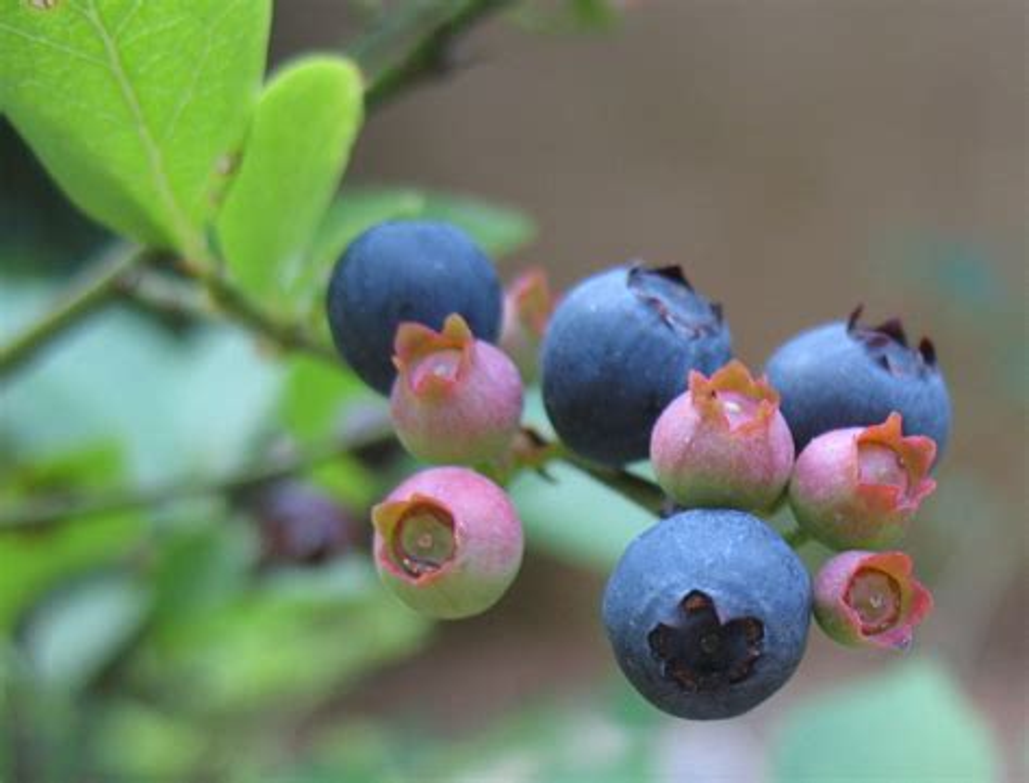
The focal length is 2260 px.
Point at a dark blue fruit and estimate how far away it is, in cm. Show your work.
Location: (708, 612)
Endpoints: (669, 712), (747, 515)
Span in pixels = sqrt((747 - 669)^2 + (712 - 515)^2) = 212 px
Actual span: about 1.4 cm
Distance from the camera = focal length * actual span / span in pixels = 2260 * 1.4 / 212 = 14.9 cm
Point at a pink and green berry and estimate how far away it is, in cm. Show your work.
Location: (448, 543)
Endpoints: (404, 482), (491, 604)
Span in pixels = sqrt((491 - 404)^2 + (604 - 482)^2) = 150 px
Actual span: about 1.0 cm
Distance from the camera = focal length * actual span / span in pixels = 2260 * 1.0 / 150 = 15.1 cm
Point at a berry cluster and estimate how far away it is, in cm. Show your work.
Location: (663, 413)
Endpoints: (333, 330), (928, 595)
Span in pixels = sqrt((928 - 333)^2 + (595 - 330)^2) = 651 px
Actual span: about 4.5 cm
Distance from the camera = focal length * actual span / span in pixels = 2260 * 4.5 / 651 = 15.6 cm
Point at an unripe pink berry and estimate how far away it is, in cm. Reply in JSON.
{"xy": [723, 443], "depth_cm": 15.3}
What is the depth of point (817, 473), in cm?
15.6
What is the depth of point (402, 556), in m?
0.153
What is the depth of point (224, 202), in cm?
18.8
